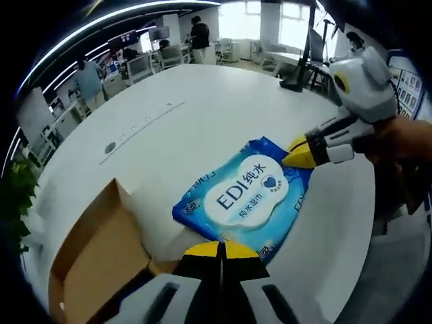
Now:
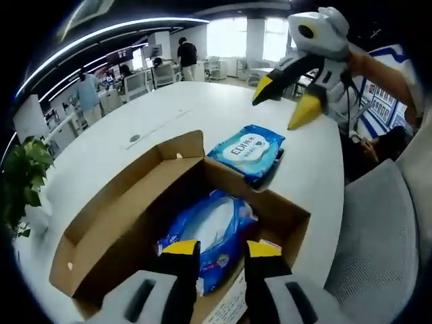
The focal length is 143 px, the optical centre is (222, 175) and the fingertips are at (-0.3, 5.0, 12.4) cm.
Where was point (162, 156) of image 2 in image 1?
[119, 198]
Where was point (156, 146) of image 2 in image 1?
[114, 181]
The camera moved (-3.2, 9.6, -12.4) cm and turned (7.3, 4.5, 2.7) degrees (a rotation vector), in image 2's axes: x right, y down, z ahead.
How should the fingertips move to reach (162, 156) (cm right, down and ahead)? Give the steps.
Match in image 1: (119, 198)
Lens distortion: large, but it has little effect on this depth
Corrected for the turn = (119, 198) rotated by (-7.3, -4.5, -2.7) degrees = (99, 225)
Shift in y = 225 - 156 = 69 px
Pixels from centre = 225 - 175 = 50 px
Depth = (focal length * move down - pixels from centre * move ahead) / shift = (143 * 9.6 - 50 * (-12.4)) / 69 = (1372.8 - (-620)) / 69 = 1992.8 / 69 = 28.9 cm
Right of the camera ~ -13.1 cm
Down from the camera ~ -4.1 cm
From the fingertips = (right, down, depth) - fingertips = (-13.1, -4.1, 28.9) - (-0.3, 5.0, 12.4) = (-12.8, -9.1, 16.5) cm
Between the fingers? no
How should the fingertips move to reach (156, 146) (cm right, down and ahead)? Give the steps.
Match in image 1: (114, 181)
Lens distortion: too large to triangulate
Estimated depth ~ 27.9 cm
Right of the camera ~ -14.1 cm
Down from the camera ~ -6.4 cm
From the fingertips = (right, down, depth) - fingertips = (-14.1, -6.4, 27.9) - (-0.3, 5.0, 12.4) = (-13.8, -11.4, 15.5) cm
Between the fingers? no
